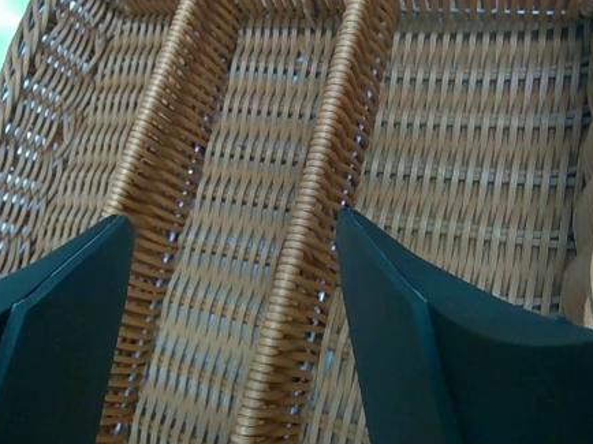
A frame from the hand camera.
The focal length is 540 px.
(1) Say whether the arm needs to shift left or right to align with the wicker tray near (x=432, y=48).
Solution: Right.
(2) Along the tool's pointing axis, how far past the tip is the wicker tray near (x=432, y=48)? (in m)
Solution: 0.117 metres.
